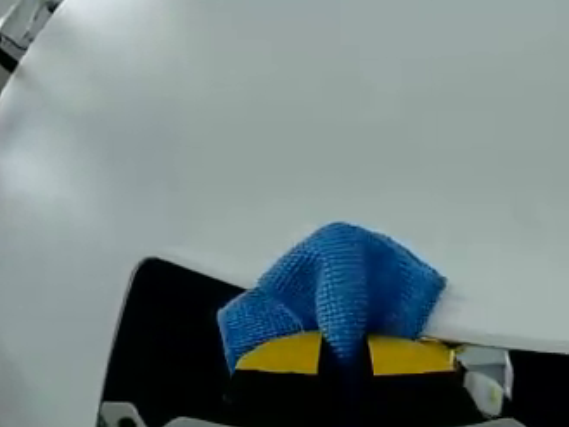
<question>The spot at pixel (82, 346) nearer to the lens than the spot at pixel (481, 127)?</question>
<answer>no</answer>
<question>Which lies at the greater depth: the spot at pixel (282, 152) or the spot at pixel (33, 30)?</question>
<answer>the spot at pixel (33, 30)</answer>
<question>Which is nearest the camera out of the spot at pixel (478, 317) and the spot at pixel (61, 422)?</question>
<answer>the spot at pixel (478, 317)</answer>
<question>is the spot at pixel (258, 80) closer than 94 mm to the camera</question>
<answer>no</answer>
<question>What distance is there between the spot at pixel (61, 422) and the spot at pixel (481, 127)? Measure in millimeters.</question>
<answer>321 mm</answer>
